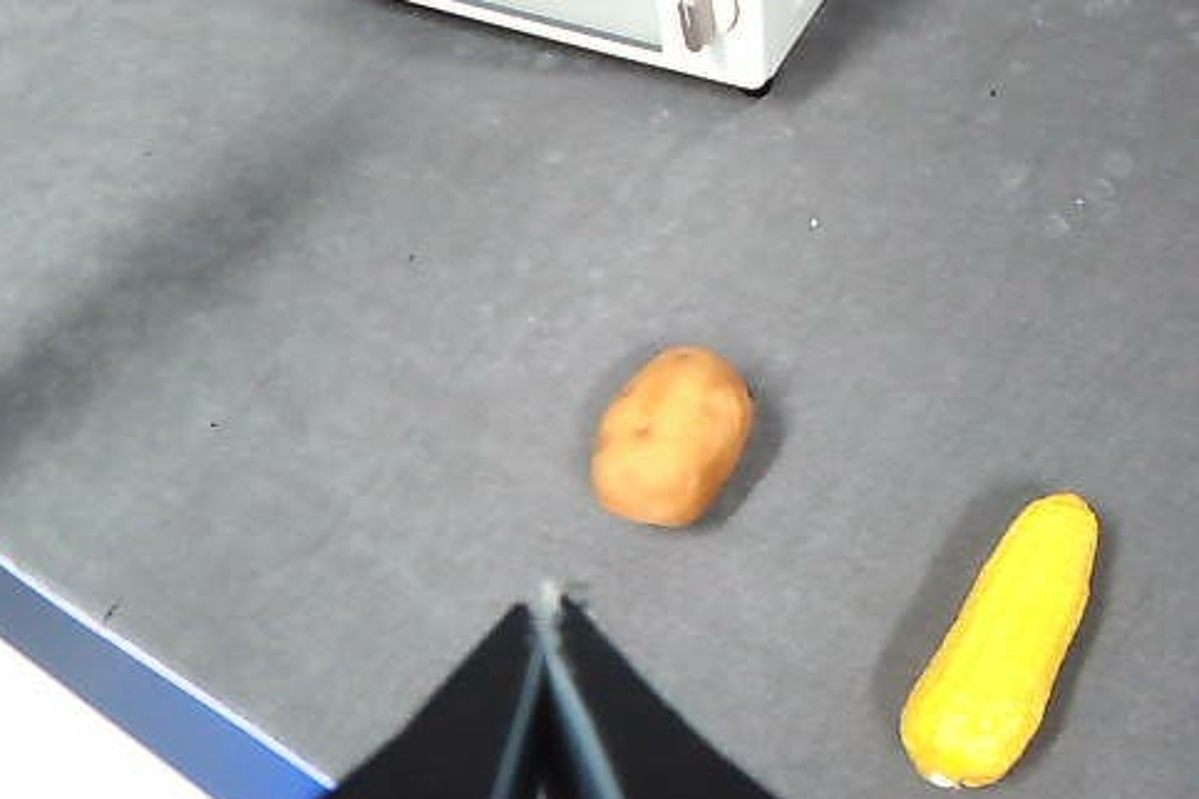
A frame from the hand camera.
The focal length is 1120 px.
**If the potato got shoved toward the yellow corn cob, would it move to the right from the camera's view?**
yes

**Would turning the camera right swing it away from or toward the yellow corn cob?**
toward

